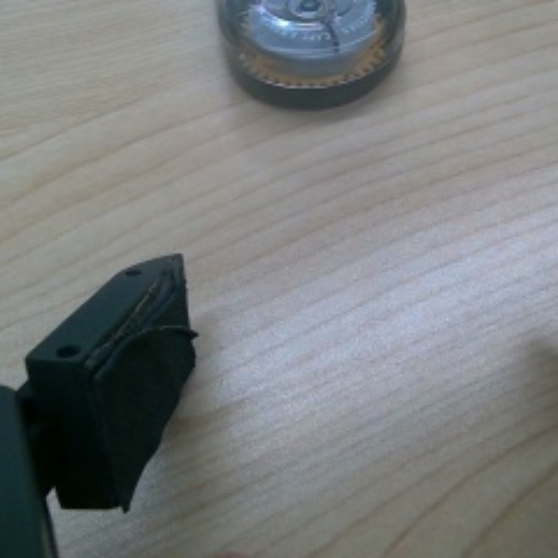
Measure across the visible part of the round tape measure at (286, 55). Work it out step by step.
True size ≈ 4.5 cm
Endpoints: (226, 55), (398, 55)
Apparent size = 398 − 226 = 172 px
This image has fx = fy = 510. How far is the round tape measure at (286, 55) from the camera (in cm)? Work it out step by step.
Depth = focal length × true size / apparent size = 510 × 4.5 / 172 = 13.3 cm
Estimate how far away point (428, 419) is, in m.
0.097
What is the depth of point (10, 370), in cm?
10.2
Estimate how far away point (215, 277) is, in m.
0.111
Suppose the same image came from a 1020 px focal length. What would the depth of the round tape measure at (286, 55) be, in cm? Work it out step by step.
Depth = focal length × true size / apparent size = 1020 × 4.5 / 172 = 26.7 cm
